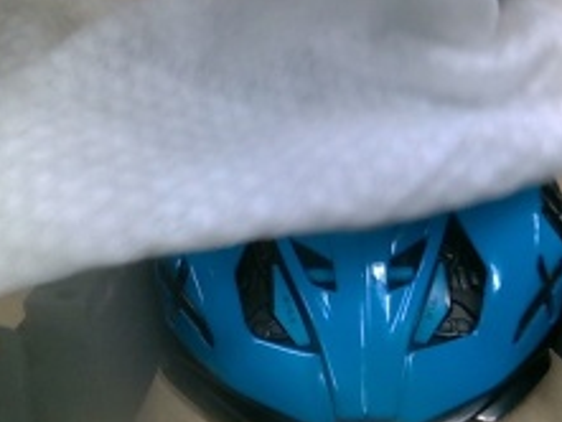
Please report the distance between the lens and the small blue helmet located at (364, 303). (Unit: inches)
2.9 inches
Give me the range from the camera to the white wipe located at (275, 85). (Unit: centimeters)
7.0 centimeters
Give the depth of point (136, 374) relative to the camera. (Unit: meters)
0.078 meters
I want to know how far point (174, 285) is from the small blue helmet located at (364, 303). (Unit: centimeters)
2.6 centimeters
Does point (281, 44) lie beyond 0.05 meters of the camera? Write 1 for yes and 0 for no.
1
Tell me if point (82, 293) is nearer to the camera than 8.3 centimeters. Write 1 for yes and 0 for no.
1
